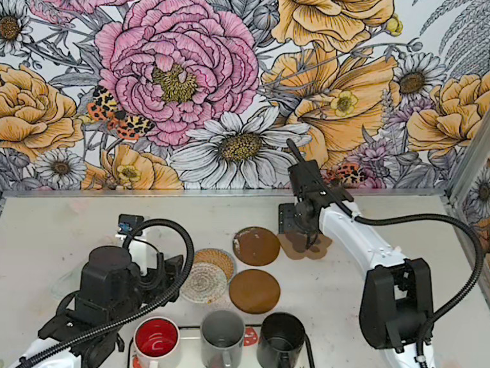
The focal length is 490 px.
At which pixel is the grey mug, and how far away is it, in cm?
(221, 339), 93.6 cm
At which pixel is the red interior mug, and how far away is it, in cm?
(155, 338), 94.9 cm
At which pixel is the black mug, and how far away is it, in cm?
(281, 340), 94.8 cm
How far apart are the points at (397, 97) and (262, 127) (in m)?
0.30
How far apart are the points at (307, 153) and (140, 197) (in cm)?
44.0
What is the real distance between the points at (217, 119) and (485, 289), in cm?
71.5
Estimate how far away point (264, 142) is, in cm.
117.1
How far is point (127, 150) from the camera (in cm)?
119.0
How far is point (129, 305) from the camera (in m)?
0.70
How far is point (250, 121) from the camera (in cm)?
112.7
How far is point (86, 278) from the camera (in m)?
0.62
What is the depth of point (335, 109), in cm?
110.5
